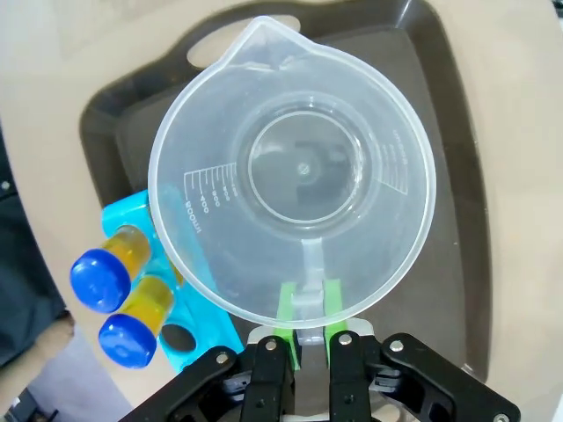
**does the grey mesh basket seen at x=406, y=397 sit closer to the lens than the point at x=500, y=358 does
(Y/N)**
No grey mesh basket visible

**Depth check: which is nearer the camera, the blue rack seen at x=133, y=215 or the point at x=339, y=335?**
The point at x=339, y=335

